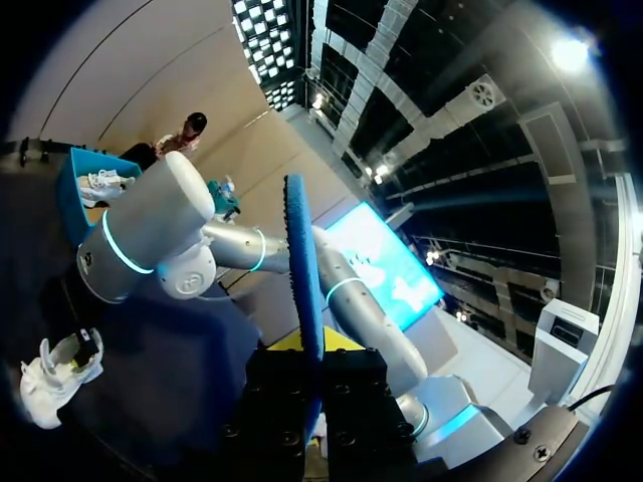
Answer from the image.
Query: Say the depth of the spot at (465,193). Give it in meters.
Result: About 3.87 meters.
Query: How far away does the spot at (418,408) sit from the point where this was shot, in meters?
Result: About 0.34 meters.
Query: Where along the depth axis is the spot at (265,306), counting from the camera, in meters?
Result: About 2.20 meters.
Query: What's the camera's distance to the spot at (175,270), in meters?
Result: About 0.24 meters.
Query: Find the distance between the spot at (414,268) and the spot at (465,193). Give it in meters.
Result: About 3.73 meters.
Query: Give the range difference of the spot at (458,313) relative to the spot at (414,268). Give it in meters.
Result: About 4.85 meters.
